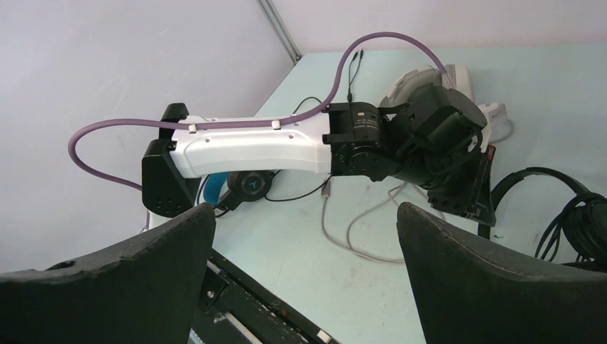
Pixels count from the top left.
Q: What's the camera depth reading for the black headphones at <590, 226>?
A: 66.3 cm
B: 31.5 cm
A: B
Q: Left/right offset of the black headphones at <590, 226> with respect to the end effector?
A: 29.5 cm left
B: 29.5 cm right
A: B
